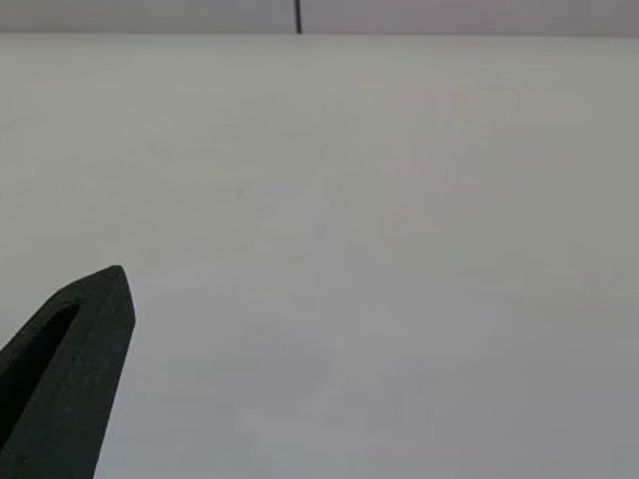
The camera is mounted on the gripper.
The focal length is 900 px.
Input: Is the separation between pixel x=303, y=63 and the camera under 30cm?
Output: no
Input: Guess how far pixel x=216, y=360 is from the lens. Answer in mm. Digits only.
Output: 412
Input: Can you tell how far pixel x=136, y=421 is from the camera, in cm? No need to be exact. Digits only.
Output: 38
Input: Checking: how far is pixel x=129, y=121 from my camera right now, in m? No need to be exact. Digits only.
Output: 0.61
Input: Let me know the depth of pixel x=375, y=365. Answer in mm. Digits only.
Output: 402
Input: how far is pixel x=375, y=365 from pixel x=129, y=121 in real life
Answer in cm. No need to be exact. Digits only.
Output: 29
